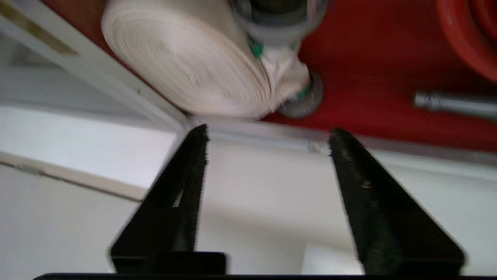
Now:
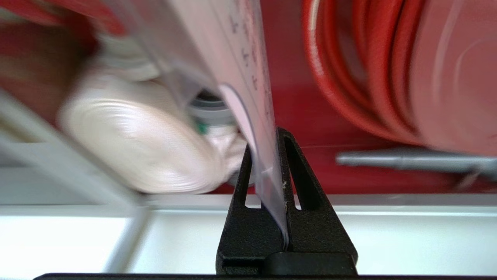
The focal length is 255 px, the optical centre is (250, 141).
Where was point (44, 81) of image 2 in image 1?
out of view
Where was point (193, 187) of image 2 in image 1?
[240, 112]
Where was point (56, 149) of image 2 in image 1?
[97, 63]
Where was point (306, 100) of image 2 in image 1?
[395, 19]
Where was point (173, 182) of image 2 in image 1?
[219, 106]
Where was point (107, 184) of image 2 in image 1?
[152, 102]
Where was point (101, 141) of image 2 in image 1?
[144, 57]
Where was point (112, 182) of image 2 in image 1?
[157, 100]
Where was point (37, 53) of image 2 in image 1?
out of view
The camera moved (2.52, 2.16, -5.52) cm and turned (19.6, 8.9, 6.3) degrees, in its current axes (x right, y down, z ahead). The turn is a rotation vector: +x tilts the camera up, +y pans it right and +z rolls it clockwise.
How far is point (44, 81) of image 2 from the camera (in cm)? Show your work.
Same point in image 1: out of view, so can't triangulate
Estimated depth ≈ 34.1 cm
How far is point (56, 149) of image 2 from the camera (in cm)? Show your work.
Same point in image 1: (97, 63)
Lens distortion: small
Without the rotation = (97, 63) rotated by (-19.6, -8.9, -6.3) degrees = (40, 170)
Disparity in y = 170 - 149 = 21 px
Pixels from centre = 170 - 141 = 29 px
Depth = (focal length × move down - pixels from centre × move ahead) / disparity = (255 × 2.16 - 29 × (-5.52)) / 21 = (550.8 - (-160.08)) / 21 = 710.88 / 21 = 33.9 cm
